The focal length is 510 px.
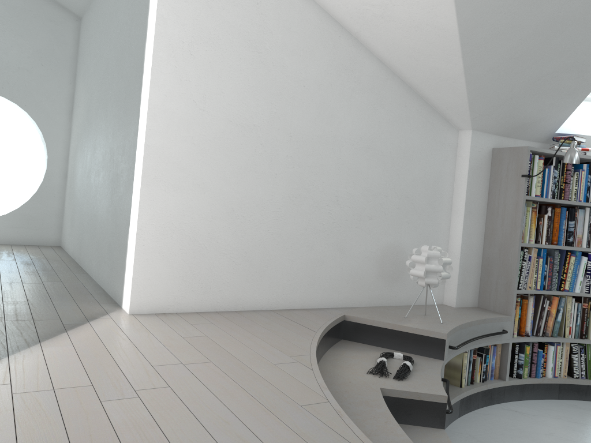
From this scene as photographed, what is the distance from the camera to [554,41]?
11.3 ft

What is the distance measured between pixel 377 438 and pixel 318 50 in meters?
2.53

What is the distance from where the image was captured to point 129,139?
130 inches

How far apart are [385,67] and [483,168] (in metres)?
1.24

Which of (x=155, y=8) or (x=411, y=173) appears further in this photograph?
(x=411, y=173)

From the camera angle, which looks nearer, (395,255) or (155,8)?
(155,8)

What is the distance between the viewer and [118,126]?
11.9 feet

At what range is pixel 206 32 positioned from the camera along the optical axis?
315 centimetres

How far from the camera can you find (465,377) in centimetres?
389

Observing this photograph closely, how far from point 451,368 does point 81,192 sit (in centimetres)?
362

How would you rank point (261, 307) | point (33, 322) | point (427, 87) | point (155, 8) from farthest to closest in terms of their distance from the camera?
point (427, 87) > point (261, 307) > point (155, 8) > point (33, 322)

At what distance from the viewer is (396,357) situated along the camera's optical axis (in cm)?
320

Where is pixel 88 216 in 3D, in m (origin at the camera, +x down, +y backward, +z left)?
(0.09, -4.42, 1.79)

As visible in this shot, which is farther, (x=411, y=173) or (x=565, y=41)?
(x=411, y=173)

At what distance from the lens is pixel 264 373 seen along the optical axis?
2.19 metres

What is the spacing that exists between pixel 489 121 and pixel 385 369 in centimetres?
232

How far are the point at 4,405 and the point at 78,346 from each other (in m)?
0.67

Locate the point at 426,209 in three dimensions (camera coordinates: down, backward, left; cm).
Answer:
(2, -418, -107)

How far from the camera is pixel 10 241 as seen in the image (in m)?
5.61

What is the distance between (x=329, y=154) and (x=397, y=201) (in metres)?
0.74

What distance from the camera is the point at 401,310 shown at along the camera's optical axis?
3.89 m

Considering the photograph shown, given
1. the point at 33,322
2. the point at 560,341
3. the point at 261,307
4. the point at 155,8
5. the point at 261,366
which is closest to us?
the point at 261,366

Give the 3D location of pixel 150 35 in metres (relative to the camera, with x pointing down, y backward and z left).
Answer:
(-1.02, -3.04, 0.86)
